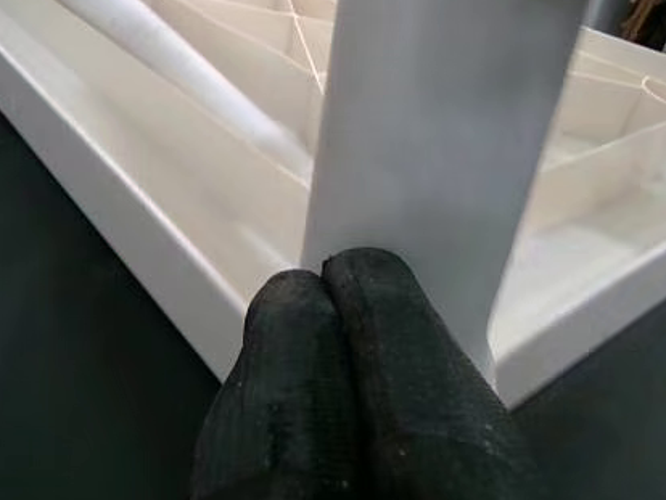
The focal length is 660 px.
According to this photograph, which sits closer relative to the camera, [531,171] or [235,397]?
[235,397]

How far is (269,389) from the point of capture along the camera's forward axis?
6.4 cm

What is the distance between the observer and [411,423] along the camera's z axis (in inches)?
2.41

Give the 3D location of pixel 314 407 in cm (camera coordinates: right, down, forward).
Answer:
(-0.2, 1.5, 6.3)

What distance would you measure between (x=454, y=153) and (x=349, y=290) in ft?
0.098

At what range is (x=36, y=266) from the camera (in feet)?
0.635

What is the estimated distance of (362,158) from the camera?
99 mm

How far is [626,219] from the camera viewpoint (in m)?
0.268

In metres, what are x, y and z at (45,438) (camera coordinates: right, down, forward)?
(-0.067, 0.044, 0.147)

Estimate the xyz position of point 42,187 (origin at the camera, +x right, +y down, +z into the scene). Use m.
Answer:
(-0.106, -0.023, 0.229)

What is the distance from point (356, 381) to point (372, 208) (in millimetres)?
38

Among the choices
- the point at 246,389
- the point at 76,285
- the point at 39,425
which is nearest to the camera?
the point at 246,389

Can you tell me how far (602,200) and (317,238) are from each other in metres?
0.199

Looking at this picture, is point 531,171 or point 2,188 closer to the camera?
point 531,171

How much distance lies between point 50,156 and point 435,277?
0.164 meters

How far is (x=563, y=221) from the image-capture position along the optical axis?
26.0cm

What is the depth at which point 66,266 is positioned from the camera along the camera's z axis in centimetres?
19.5

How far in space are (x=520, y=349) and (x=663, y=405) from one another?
7.1 centimetres

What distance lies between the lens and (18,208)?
0.714ft

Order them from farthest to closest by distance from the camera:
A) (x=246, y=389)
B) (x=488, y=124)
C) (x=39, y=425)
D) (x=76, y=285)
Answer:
1. (x=76, y=285)
2. (x=39, y=425)
3. (x=488, y=124)
4. (x=246, y=389)

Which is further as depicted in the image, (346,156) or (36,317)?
(36,317)

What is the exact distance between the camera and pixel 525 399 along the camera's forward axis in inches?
7.03

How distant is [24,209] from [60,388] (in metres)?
0.085
